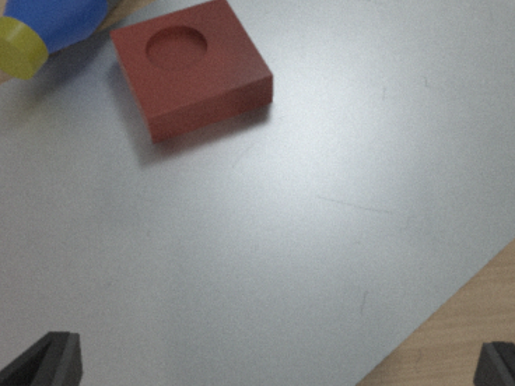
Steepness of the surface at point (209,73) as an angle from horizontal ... 0 deg
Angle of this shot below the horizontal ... 59 deg
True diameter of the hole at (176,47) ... 3 centimetres
